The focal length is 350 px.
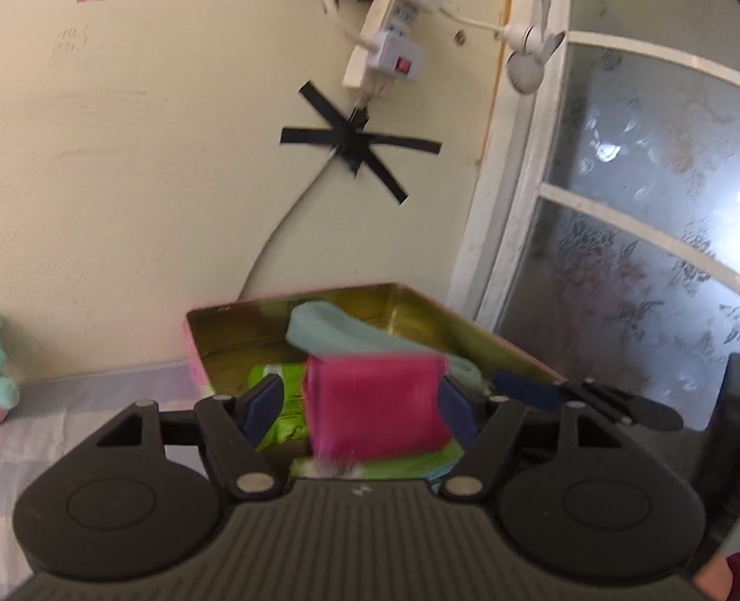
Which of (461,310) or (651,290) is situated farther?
(461,310)

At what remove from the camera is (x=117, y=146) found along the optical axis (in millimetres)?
234

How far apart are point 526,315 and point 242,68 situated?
54.1 centimetres

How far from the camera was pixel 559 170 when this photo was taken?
46.9cm

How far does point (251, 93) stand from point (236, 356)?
284 millimetres

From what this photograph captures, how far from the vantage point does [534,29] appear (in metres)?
0.25

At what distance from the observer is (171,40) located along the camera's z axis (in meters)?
0.21

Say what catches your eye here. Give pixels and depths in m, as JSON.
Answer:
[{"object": "open pink box", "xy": [200, 368], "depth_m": 0.259}, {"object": "pink pouch", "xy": [375, 406], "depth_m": 0.220}]

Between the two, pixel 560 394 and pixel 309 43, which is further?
pixel 309 43

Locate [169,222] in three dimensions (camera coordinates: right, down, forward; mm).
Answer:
(-194, -76, 298)

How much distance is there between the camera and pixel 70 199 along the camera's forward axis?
224 mm

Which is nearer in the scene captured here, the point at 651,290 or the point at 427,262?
the point at 651,290

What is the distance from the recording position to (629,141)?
364 millimetres

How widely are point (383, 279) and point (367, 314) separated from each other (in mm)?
57

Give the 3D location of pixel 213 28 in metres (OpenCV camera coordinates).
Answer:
(-0.143, -0.253, 0.230)

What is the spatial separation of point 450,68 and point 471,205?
0.23 meters

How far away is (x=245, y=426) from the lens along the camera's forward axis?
0.10 m

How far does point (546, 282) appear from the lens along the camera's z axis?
520mm
